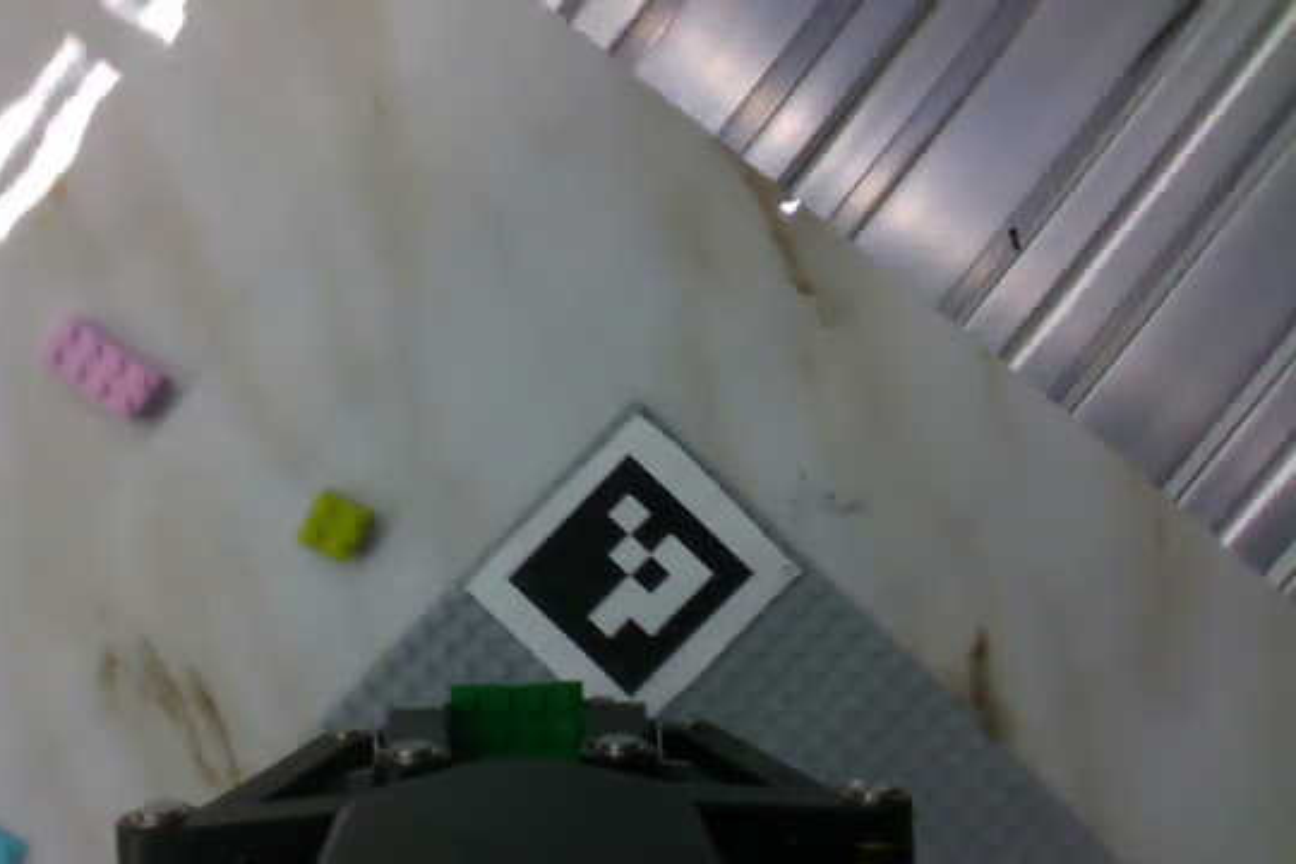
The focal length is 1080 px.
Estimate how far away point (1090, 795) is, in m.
0.311
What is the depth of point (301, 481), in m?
0.312
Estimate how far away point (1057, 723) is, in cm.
31.1
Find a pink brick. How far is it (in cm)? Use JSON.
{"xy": [87, 358], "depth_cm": 30.2}
